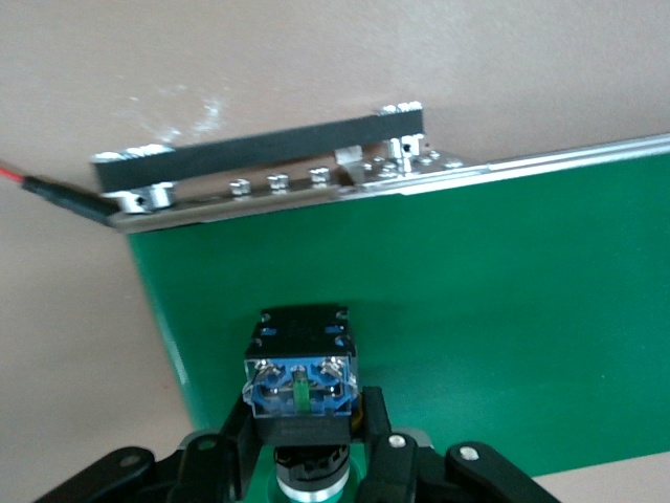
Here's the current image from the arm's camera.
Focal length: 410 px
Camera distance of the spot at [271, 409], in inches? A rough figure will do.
5 in
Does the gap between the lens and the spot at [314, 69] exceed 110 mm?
yes
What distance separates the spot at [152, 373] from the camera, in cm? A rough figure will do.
24 cm
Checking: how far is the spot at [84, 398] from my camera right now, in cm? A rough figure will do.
24 cm
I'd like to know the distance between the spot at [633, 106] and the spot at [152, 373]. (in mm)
304 mm
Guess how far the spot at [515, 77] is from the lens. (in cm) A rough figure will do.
20 cm
